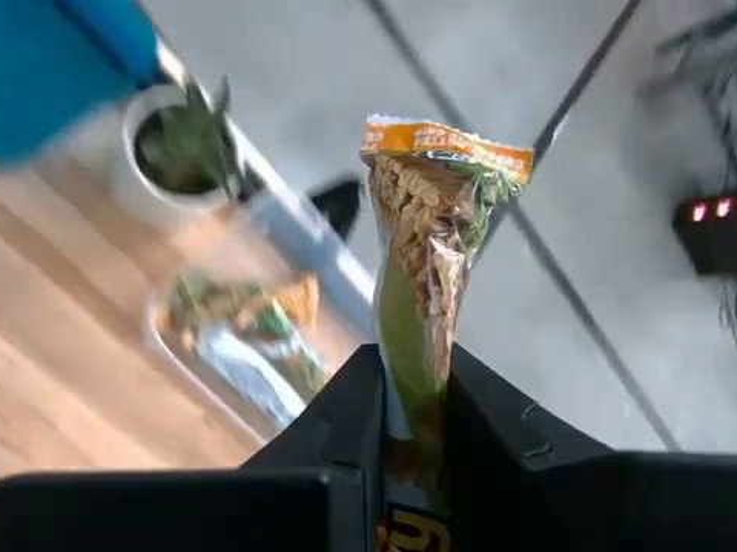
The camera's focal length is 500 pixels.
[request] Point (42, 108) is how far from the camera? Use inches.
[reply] 12.9 in
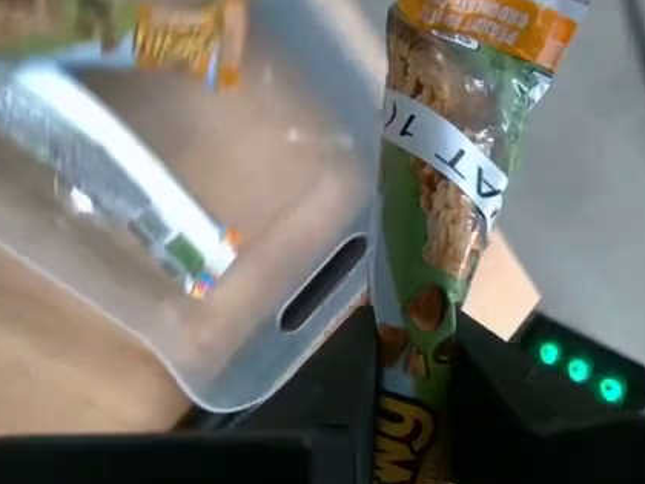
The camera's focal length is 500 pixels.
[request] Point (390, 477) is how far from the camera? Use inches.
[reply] 3.4 in
